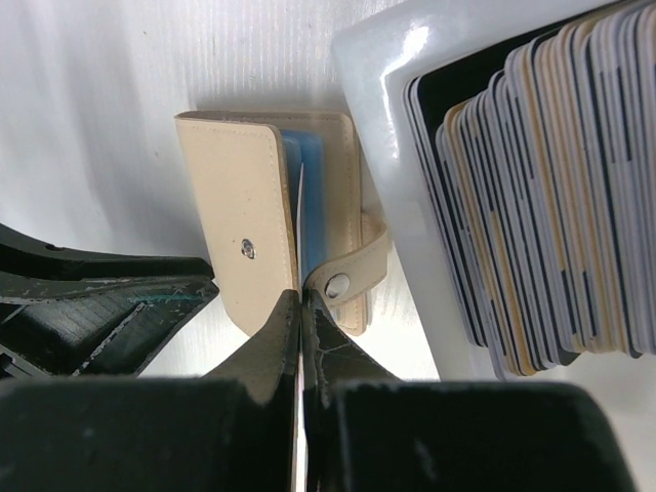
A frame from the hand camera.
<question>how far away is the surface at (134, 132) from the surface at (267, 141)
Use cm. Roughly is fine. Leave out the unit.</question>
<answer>11</answer>
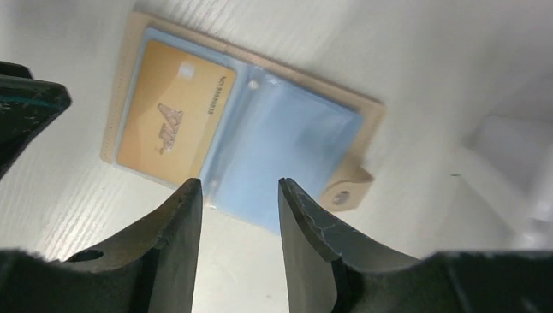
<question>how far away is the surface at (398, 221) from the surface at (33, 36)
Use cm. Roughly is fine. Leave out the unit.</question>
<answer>26</answer>
